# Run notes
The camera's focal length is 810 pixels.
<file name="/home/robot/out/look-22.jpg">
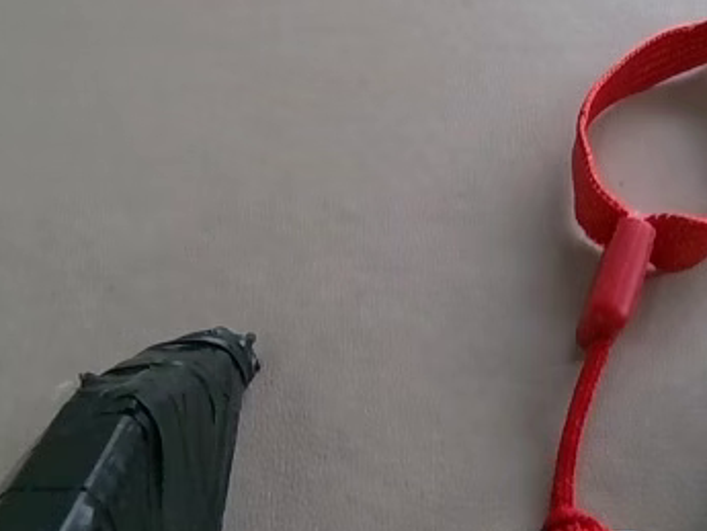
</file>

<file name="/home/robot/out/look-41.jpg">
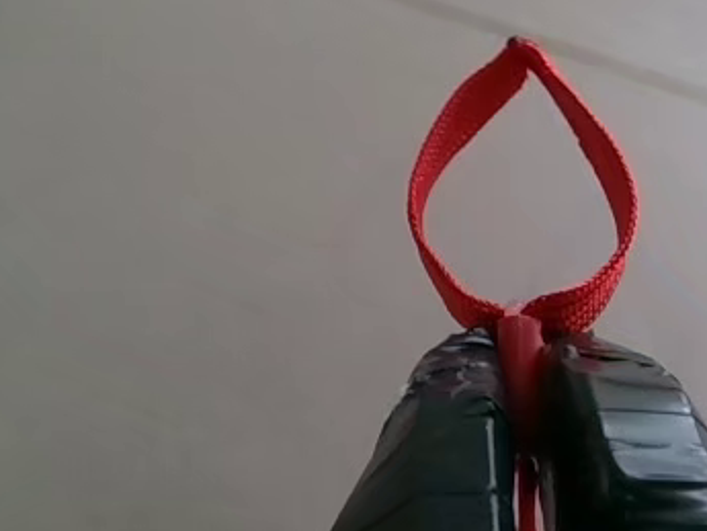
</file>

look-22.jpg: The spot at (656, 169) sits 12.2 cm from the camera.
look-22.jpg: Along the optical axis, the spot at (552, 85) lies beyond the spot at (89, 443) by 6.4 cm.
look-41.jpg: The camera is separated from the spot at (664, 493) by 5.9 cm.
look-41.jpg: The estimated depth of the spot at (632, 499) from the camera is 5.9 cm.
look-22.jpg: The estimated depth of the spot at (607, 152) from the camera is 12.5 cm.
